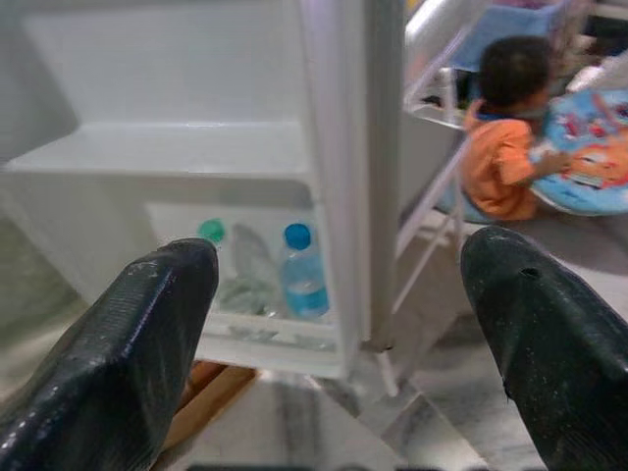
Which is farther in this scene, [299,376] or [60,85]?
[299,376]

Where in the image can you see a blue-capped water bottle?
(299, 270)

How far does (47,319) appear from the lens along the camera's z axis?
22.71 inches

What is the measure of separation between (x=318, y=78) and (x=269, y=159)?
99 millimetres

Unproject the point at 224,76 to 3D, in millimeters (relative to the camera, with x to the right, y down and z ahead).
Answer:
(-76, -133, 328)

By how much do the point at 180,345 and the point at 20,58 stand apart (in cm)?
42.8

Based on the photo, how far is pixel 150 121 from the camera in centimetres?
38.9

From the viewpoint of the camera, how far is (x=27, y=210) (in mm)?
426

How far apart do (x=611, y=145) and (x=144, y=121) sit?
4.064 ft

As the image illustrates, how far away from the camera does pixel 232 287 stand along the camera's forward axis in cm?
57.1

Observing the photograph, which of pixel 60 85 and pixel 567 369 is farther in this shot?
pixel 60 85

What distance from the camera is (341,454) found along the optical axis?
77.5 centimetres

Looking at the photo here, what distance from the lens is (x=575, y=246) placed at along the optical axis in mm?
1019

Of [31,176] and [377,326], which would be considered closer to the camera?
[31,176]

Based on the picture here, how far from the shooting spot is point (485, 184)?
1.194 meters

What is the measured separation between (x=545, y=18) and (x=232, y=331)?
1.241 metres

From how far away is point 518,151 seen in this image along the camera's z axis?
1113 mm

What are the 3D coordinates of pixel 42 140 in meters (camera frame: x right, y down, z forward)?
(-0.285, -0.101, 0.412)
